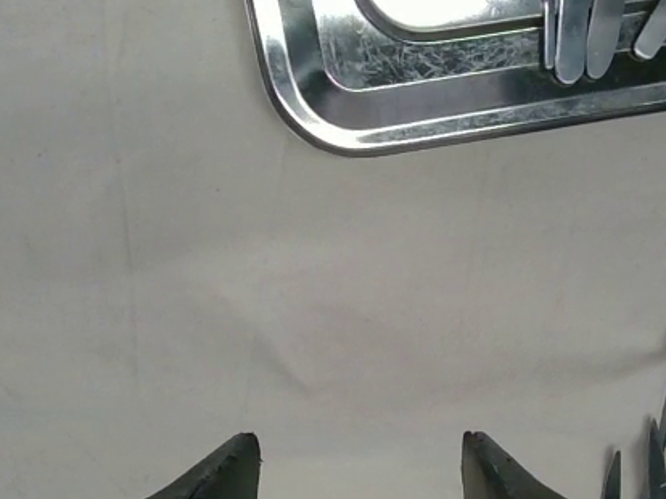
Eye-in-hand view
Measured only along the gripper's pointing direction, how far away from the fingertips is the tray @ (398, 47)? Report lengths in millimeters.
Answer:
Roughly 142 millimeters ahead of the tips.
how far sideways is the tray from the tool tip
Report lengths in millimeters.
Answer:
10 millimeters to the right or so.
